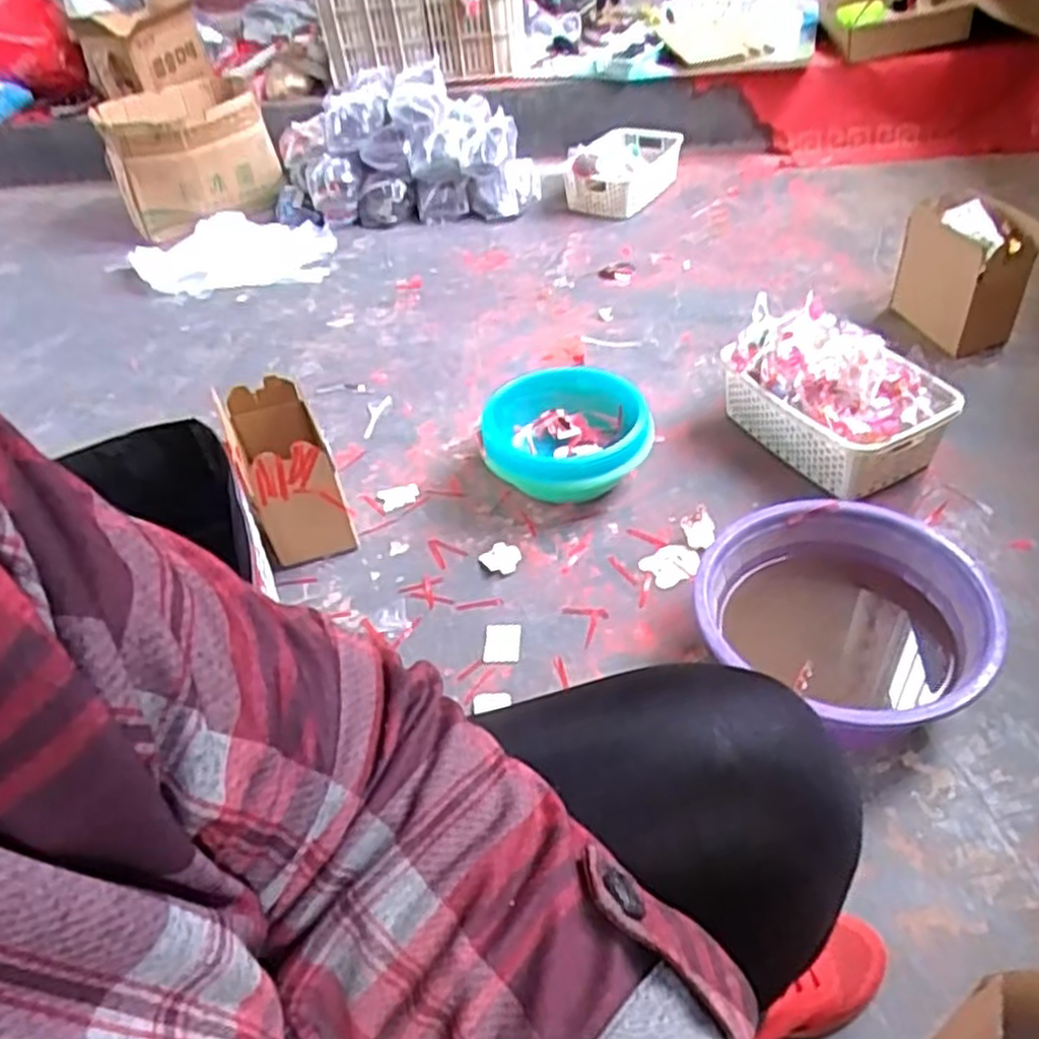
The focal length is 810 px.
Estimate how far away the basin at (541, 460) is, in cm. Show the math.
Edge pixels: (479, 434), (654, 434)
Physical size ~ 24.5 cm
Apparent size = 654 - 479 = 175 px
Depth = focal length * physical size / apparent size = 810 * 24.5 / 175 = 113.4 cm
